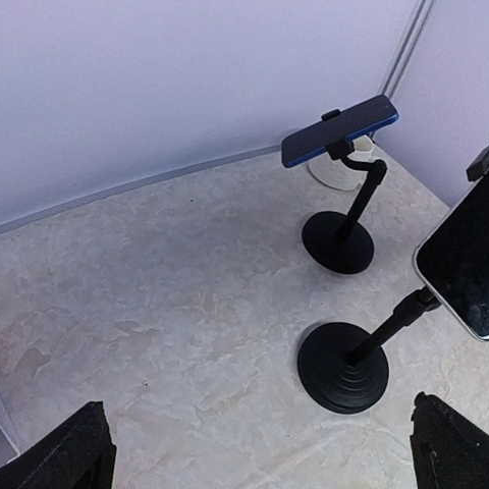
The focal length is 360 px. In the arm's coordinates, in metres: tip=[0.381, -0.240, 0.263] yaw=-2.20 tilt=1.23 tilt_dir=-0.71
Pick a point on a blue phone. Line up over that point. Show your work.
Blue phone: pixel (339, 130)
Where the gripper would land: below the picture
Offset right in the picture: about 0.113 m
Offset up in the picture: about 0.334 m
Picture right, in the arm's axes = (cos(yaw), sin(yaw)) = (cos(-2.20), sin(-2.20)) = (-0.589, -0.808)
Picture up, in the arm's axes = (-sin(yaw), cos(yaw)) = (0.808, -0.589)
Move = offset right * picture right + offset up * picture up = 0.113 * (-0.589, -0.808) + 0.334 * (0.808, -0.589) = (0.203, -0.288) m
Target = tip + move = (0.381, -0.240) + (0.203, -0.288) = (0.584, -0.528) m
Distance to move = sqrt(0.203^2 + (-0.288)^2) = 0.352 m
Lined up to begin with (within 0.02 m)? 0.352 >= 0.02, so no
